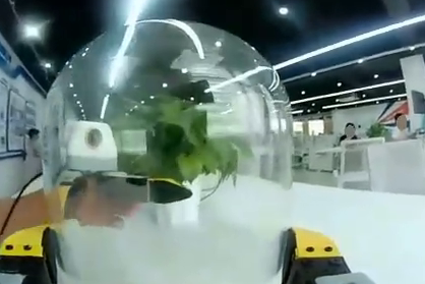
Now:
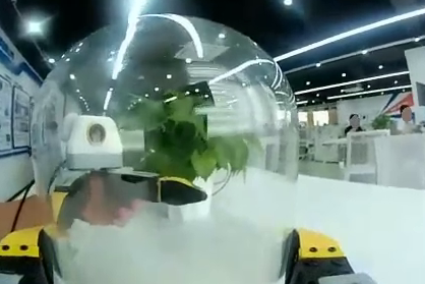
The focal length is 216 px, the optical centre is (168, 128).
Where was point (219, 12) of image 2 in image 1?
[218, 18]
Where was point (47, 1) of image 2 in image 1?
[45, 5]
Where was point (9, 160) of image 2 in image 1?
[3, 163]
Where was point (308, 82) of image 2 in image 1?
[303, 92]
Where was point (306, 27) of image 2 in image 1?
[302, 36]
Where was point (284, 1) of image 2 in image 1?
[280, 10]
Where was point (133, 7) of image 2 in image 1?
[132, 12]
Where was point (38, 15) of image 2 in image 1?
[36, 19]
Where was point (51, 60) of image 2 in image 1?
[47, 65]
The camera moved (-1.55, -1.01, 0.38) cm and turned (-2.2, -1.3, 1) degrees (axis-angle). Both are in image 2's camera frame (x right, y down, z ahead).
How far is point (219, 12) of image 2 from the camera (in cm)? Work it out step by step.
In image 1: (218, 18)
Lens distortion: too large to triangulate
Estimated depth: about 284.6 cm
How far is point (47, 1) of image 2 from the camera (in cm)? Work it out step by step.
In image 1: (45, 5)
Lens distortion: too large to triangulate
Estimated depth: about 230.4 cm
